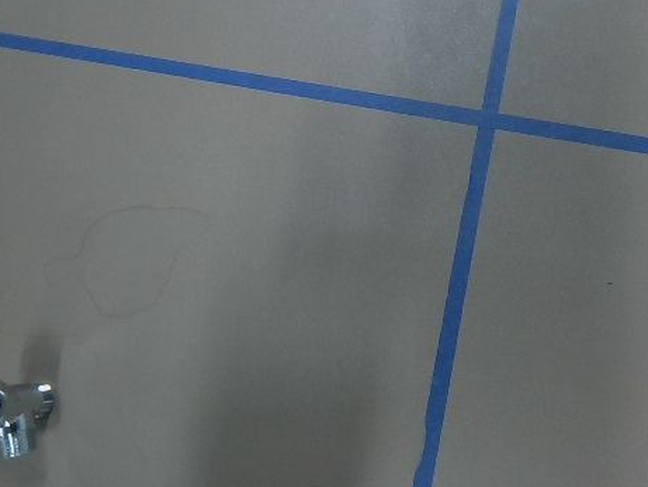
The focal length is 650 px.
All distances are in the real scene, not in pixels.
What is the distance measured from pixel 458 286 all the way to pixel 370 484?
120mm

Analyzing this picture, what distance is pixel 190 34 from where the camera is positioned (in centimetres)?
41.9

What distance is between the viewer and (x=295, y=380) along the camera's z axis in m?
0.38

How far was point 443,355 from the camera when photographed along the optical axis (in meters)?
0.37

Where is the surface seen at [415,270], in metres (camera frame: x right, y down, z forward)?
(0.053, 0.016, 0.381)

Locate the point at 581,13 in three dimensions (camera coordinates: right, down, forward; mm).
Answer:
(159, -142, 397)

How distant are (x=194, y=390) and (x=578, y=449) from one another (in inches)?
8.46

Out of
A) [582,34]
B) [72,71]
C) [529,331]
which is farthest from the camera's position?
[72,71]

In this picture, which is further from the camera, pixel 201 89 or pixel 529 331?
pixel 201 89

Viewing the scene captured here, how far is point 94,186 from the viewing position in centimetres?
40.8

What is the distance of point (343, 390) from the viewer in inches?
14.71

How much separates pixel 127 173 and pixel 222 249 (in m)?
0.08

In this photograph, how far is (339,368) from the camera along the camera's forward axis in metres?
0.38

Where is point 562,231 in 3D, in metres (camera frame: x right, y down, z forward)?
(0.138, -0.007, 0.377)

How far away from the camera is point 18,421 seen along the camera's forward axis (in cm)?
35.1

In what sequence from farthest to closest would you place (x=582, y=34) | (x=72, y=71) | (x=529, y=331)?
(x=72, y=71), (x=582, y=34), (x=529, y=331)

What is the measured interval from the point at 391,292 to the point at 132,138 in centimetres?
19.0

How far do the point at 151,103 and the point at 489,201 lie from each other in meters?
0.22

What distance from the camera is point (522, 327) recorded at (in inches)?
14.59

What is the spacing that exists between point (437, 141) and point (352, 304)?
111 millimetres

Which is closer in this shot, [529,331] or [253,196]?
[529,331]

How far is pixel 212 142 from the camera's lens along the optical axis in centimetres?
40.5
